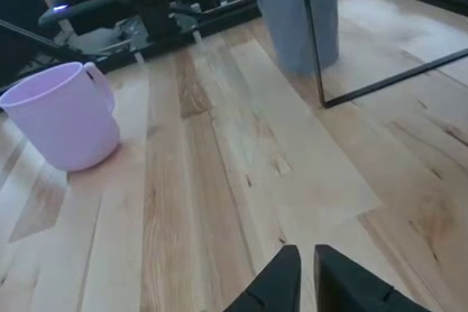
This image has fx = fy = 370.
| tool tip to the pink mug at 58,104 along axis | 0.254 m |
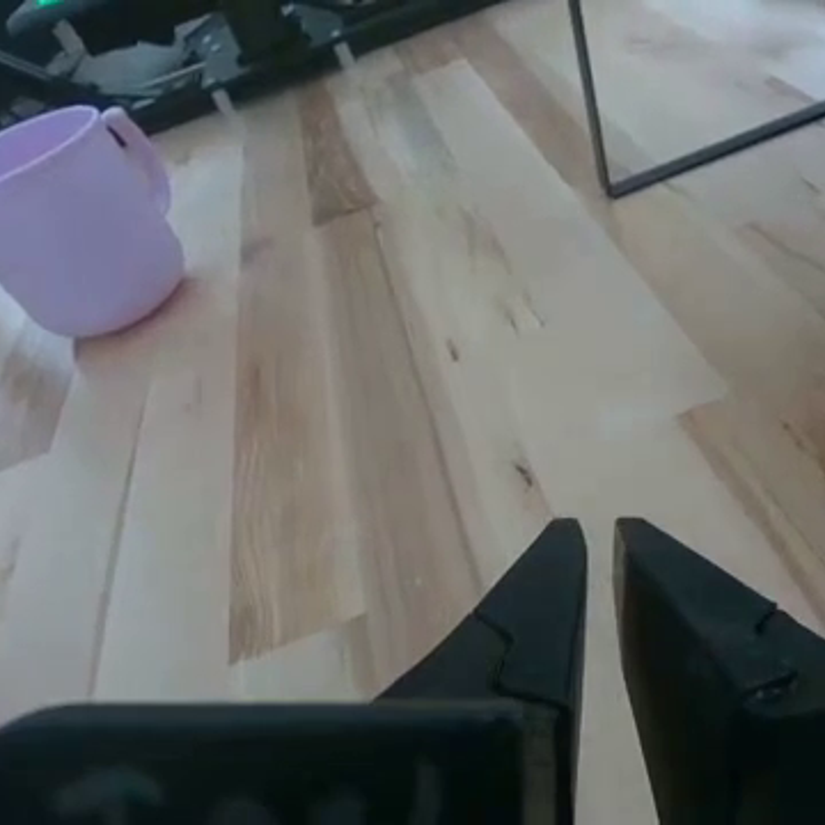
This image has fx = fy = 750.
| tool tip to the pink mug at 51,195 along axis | 0.247 m |
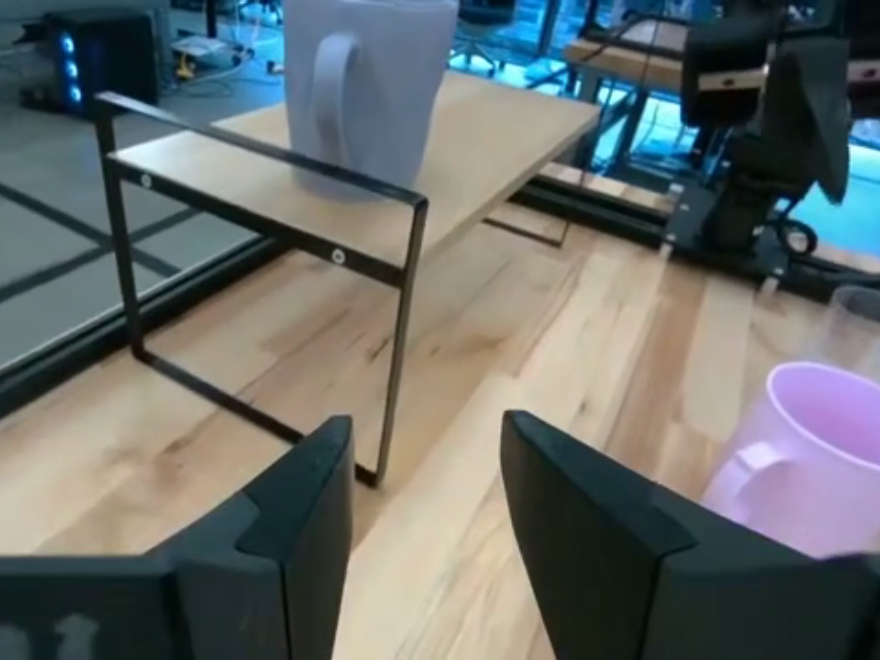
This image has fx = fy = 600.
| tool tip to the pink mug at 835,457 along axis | 0.155 m |
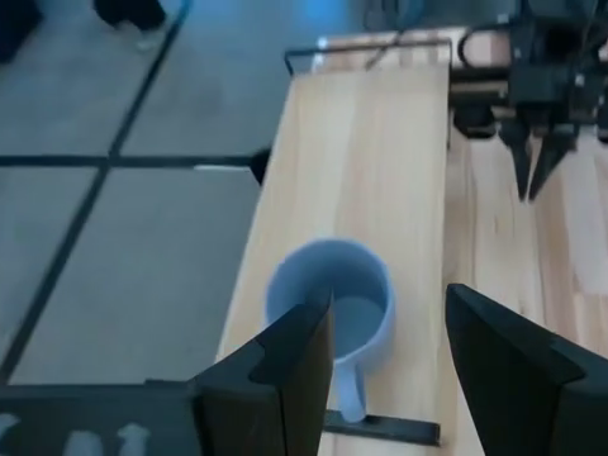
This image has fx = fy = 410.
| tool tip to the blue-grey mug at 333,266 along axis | 0.195 m |
